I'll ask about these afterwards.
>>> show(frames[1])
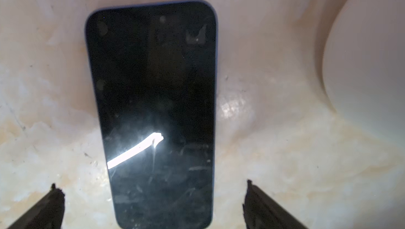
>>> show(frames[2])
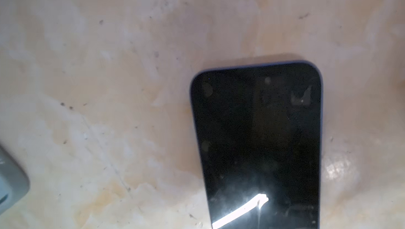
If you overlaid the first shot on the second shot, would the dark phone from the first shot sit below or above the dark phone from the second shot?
Above

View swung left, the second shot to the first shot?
No

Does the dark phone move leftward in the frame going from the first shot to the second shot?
No

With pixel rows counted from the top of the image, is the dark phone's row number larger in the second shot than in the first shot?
Yes

